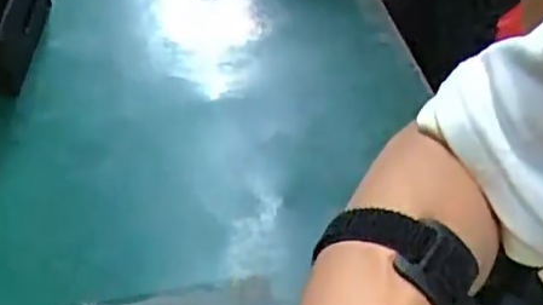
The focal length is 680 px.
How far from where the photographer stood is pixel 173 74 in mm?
518

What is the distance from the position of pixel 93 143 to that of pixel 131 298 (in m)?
0.131

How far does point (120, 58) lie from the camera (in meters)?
0.532

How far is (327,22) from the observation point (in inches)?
22.57

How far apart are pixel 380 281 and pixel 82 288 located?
0.622 feet

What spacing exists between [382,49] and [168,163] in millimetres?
214

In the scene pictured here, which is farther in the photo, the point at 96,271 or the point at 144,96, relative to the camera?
the point at 144,96

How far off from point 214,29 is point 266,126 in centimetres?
11.2

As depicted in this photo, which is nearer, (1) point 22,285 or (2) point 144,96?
(1) point 22,285

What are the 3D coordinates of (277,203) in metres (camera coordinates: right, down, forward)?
(0.003, 0.032, 0.425)

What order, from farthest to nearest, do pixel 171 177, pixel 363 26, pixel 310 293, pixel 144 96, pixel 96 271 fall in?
pixel 363 26 → pixel 144 96 → pixel 171 177 → pixel 96 271 → pixel 310 293

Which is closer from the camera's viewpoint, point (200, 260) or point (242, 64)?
point (200, 260)

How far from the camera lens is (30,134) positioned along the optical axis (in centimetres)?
46.9

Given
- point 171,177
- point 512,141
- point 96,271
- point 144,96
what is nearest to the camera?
point 512,141

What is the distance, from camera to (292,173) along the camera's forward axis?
1.474ft

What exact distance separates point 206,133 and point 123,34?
139 mm

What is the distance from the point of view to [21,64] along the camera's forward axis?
50.5 cm

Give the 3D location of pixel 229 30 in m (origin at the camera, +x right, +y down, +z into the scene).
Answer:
(-0.035, -0.100, 0.549)

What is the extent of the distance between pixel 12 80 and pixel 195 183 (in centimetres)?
16.8

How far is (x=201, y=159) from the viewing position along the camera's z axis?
1.517 feet

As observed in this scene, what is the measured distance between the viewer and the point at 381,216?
308 mm

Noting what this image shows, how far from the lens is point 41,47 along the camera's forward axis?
532 millimetres

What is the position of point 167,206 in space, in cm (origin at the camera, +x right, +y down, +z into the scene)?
(-6.7, 3.4, 43.2)
